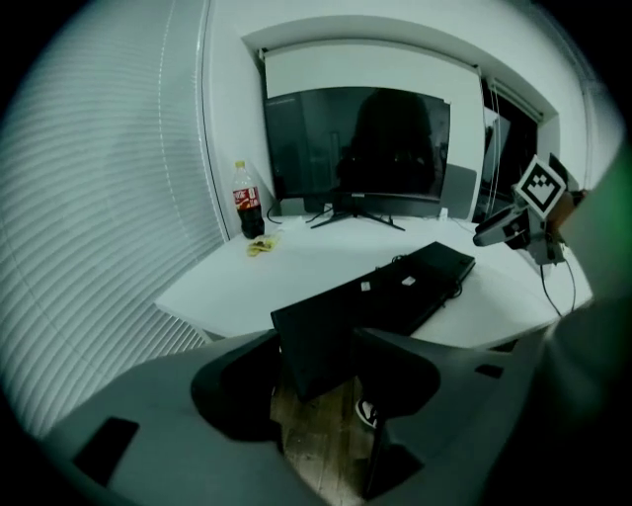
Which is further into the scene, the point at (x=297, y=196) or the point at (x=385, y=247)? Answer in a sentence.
Comparing the point at (x=385, y=247) and the point at (x=297, y=196), the more distant object is the point at (x=297, y=196).
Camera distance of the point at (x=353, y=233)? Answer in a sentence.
From the viewpoint of this photo, the point at (x=353, y=233) is 47.2 centimeters away.
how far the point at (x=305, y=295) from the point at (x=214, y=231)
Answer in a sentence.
The estimated distance from the point at (x=214, y=231) to the point at (x=305, y=295) is 46.5 centimeters.
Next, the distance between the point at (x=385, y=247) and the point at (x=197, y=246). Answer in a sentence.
The estimated distance from the point at (x=197, y=246) to the point at (x=385, y=247) is 58.6 centimeters.
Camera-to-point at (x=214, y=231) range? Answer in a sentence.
The estimated depth of the point at (x=214, y=231) from the camera is 49.9 centimeters.
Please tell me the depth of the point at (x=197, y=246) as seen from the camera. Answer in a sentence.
In this image, the depth of the point at (x=197, y=246) is roughly 42.1 centimeters.
